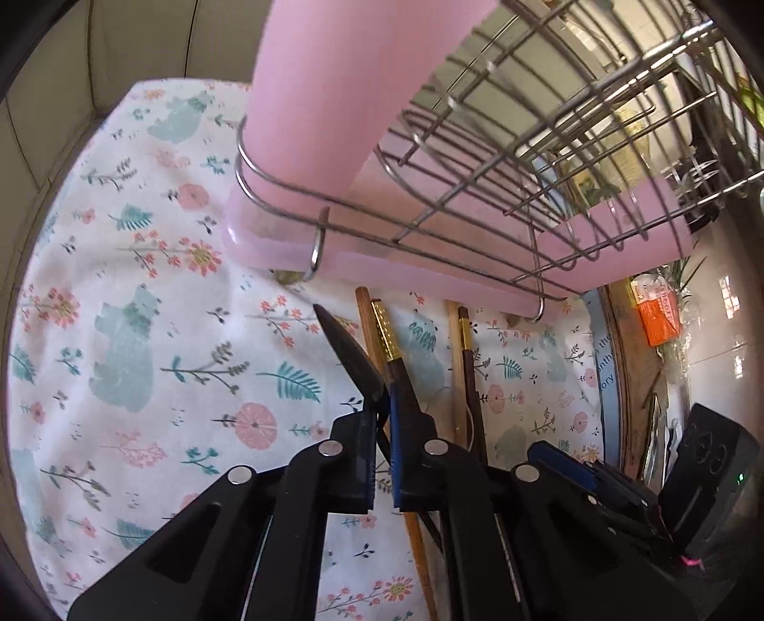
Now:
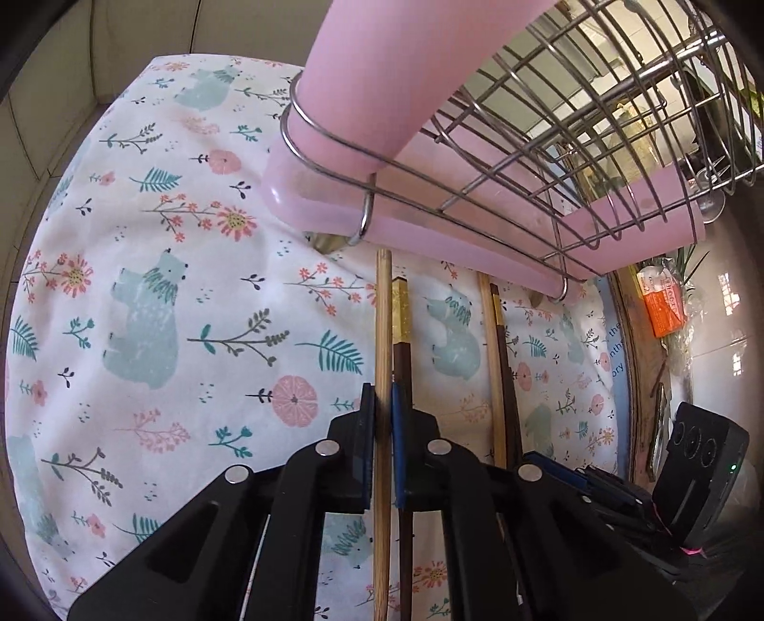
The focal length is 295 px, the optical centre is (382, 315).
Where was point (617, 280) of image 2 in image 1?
[608, 291]
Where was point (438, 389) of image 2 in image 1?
hidden
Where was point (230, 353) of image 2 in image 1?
[198, 382]
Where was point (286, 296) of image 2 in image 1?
[246, 330]
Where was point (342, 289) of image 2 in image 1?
[300, 321]
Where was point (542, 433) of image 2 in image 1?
[514, 455]
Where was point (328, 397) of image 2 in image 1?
[287, 423]
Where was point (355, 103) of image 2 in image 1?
[291, 148]
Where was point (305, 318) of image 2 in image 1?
[264, 350]
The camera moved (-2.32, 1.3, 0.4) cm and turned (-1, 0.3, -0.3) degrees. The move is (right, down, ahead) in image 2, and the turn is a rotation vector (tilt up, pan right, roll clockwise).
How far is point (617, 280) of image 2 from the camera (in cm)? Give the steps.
Match in image 1: (608, 291)
Lens distortion: too large to triangulate
Estimated depth ≈ 32.9 cm
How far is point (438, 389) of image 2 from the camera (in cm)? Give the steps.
Match in image 1: hidden, so can't triangulate
Estimated depth ≈ 15.8 cm
